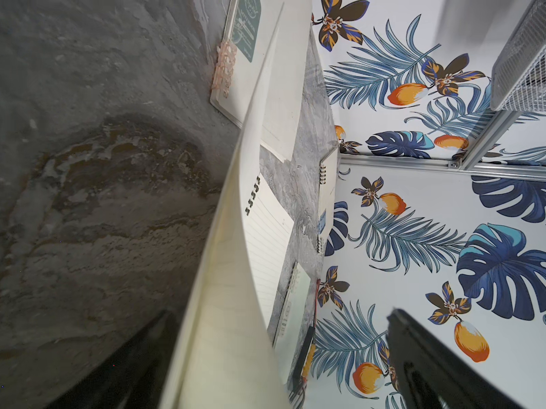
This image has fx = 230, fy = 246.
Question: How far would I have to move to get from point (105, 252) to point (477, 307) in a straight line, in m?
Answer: 0.874 meters

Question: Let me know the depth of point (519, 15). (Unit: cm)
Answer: 33.0 centimeters

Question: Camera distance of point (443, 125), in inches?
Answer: 23.5 inches

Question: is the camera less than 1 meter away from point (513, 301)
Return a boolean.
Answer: True

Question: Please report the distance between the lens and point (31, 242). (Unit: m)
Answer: 0.115 meters

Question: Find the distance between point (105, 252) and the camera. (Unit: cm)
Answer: 14.6 centimeters

